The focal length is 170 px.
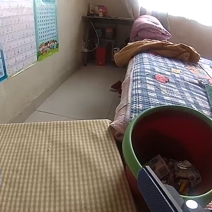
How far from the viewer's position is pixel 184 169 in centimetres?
39.7

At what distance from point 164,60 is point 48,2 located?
1.065 meters

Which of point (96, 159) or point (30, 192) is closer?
point (30, 192)

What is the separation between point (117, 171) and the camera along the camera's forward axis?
1.242 ft

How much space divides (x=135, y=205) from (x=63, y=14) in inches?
70.49

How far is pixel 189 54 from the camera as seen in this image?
1.342 metres

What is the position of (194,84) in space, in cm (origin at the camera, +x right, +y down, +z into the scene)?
(50.9, -12.7, 88.0)

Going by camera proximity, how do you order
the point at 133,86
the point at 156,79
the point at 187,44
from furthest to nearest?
the point at 187,44, the point at 156,79, the point at 133,86

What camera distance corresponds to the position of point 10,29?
34.73 inches

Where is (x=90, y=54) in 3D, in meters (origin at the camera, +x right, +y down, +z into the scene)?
(-0.213, -0.767, 2.492)

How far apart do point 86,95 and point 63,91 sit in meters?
0.244

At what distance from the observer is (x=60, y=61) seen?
5.639 ft

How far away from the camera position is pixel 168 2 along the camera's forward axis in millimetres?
2169

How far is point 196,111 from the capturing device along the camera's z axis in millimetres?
391

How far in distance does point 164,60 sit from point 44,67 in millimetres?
997

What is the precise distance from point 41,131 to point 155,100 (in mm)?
394

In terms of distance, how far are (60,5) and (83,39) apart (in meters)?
0.859

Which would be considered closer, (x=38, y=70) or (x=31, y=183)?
(x=31, y=183)

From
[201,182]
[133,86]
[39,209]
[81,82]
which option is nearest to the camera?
[39,209]

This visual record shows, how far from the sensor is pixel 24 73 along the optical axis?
1.140m

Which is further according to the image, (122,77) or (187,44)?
(187,44)

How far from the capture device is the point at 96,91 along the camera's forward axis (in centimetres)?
175.0

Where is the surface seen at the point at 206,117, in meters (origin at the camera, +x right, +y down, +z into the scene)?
(0.253, 0.021, 0.372)
